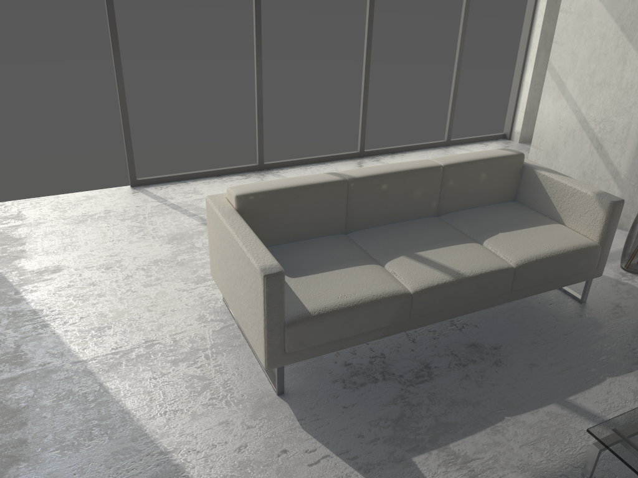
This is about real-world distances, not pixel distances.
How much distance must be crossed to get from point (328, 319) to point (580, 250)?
1383 millimetres

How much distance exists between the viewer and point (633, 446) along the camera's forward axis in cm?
183

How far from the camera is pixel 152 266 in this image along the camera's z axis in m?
3.17

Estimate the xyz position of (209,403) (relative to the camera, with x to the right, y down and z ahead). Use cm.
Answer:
(-44, 66, 222)

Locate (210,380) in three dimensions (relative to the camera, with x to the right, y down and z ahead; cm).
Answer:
(-46, 60, 233)

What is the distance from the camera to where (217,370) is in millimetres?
2392

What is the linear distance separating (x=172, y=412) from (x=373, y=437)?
0.78m

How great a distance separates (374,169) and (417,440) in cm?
132

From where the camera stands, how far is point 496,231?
2.83m

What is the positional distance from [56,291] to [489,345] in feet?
7.27

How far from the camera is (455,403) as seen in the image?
7.41 ft

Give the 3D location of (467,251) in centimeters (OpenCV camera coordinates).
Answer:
(71, 6, 263)

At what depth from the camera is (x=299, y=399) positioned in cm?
225

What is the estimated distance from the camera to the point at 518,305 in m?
2.91

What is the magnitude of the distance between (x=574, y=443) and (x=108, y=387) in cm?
185

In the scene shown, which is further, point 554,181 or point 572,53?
point 572,53

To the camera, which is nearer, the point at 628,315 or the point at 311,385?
the point at 311,385

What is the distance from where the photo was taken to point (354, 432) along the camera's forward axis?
6.90 feet

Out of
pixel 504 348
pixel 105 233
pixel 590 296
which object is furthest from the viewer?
pixel 105 233

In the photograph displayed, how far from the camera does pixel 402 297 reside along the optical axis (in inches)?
90.7

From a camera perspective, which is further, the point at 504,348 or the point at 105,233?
the point at 105,233

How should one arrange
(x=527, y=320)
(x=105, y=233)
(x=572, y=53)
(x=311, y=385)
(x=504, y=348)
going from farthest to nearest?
1. (x=572, y=53)
2. (x=105, y=233)
3. (x=527, y=320)
4. (x=504, y=348)
5. (x=311, y=385)

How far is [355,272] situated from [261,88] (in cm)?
239
